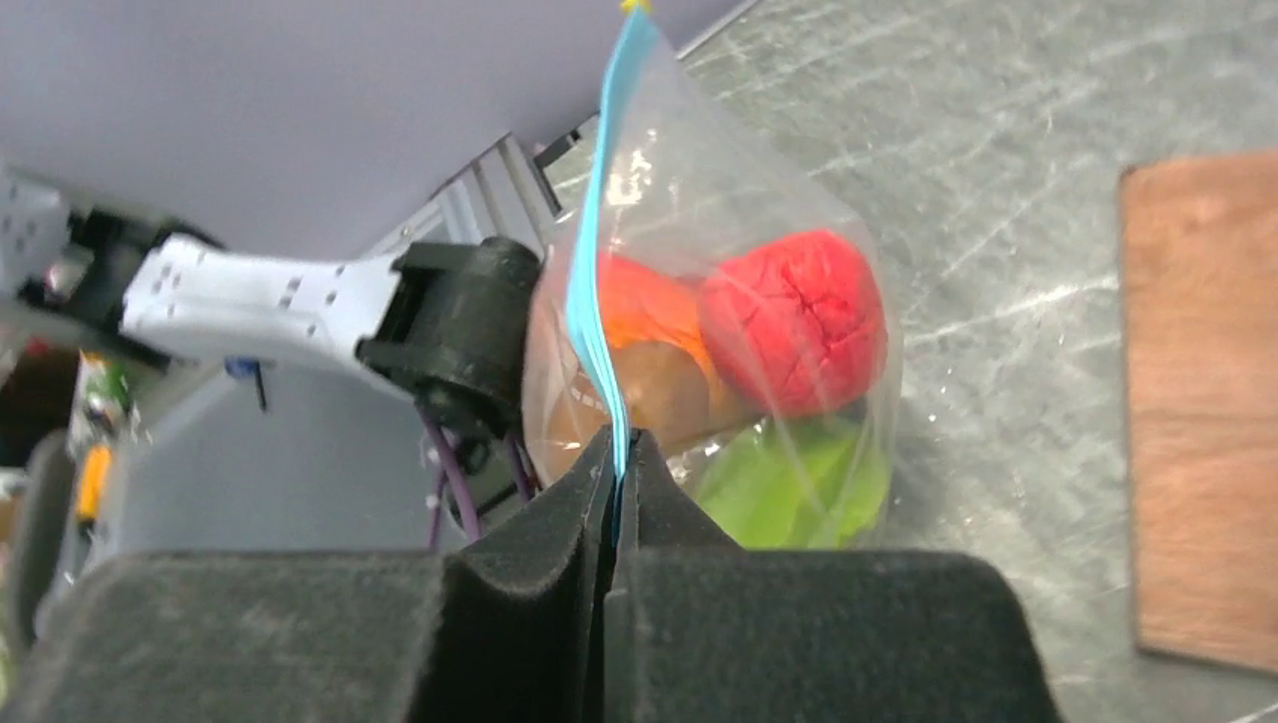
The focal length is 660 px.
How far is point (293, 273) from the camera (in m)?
0.331
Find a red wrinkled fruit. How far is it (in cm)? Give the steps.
Pixel: (791, 302)
Endpoints: (714, 362), (879, 294)
Apparent size = sqrt((879 - 714)^2 + (362 - 294)^2) = 178 px
True size: about 6.3 cm
Depth = focal length * true size / apparent size = 660 * 6.3 / 178 = 23.4 cm
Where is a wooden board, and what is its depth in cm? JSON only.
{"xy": [1200, 202], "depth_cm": 29.1}
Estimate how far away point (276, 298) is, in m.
0.329
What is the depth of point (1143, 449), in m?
0.261
